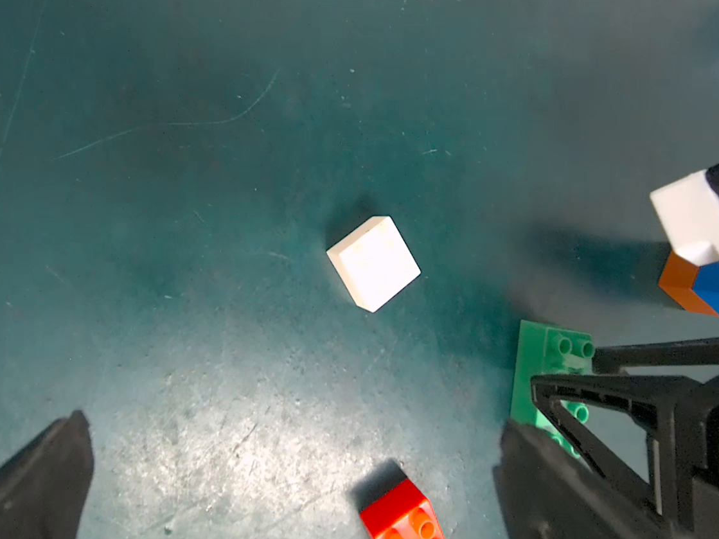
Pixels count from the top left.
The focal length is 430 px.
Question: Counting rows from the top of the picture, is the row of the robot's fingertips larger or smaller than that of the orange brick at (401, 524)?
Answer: smaller

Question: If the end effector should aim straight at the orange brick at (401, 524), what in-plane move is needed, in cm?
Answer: 5.0 centimetres to the right, 12.9 centimetres down

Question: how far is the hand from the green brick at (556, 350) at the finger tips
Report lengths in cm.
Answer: approx. 19.2 centimetres

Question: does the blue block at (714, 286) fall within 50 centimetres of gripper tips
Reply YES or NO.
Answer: YES

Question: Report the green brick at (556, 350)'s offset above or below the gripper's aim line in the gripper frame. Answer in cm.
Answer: 7.8 centimetres down

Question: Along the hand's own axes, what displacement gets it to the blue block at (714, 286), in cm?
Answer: 24.2 centimetres to the right, 6.2 centimetres down, 14.0 centimetres forward

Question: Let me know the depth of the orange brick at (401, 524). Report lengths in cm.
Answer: approx. 20.4 centimetres

